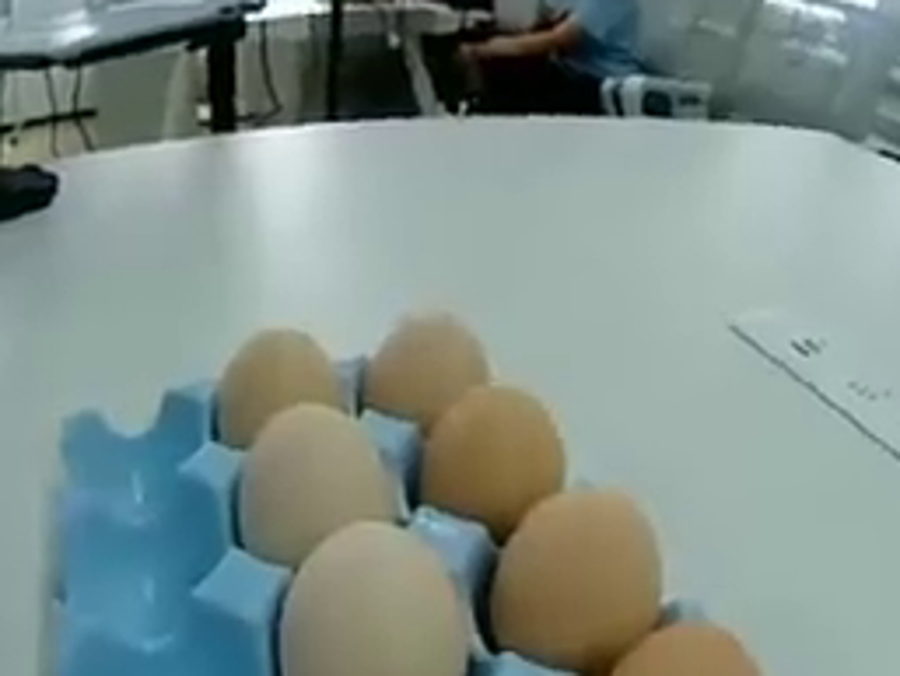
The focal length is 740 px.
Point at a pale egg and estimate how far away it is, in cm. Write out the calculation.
Pixel: (376, 611)
Edge pixels: (281, 637), (464, 637)
Apparent size = 464 - 281 = 183 px
Real size ≈ 3.7 cm
Depth = focal length · real size / apparent size = 740 · 3.7 / 183 = 15.0 cm
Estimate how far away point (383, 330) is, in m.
0.337
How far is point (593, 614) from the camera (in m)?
0.151
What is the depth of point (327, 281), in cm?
37.6
